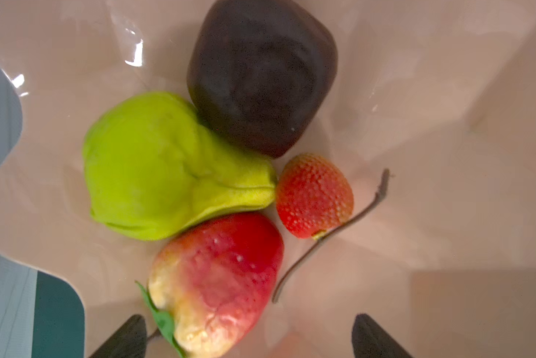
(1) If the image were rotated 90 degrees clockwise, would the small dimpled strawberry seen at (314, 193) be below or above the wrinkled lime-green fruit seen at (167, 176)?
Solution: Below
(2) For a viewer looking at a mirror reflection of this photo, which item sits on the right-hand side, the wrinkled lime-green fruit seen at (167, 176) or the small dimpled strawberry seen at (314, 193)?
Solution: The wrinkled lime-green fruit
